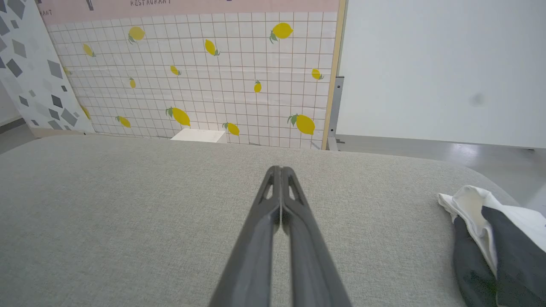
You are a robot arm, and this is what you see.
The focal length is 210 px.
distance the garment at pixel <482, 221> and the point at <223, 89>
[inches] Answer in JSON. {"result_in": 34.9}
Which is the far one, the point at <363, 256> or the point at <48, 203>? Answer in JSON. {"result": "point at <48, 203>"}
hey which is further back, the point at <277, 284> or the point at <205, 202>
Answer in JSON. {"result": "point at <205, 202>"}
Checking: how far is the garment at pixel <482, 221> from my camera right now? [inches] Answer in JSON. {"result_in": 9.1}
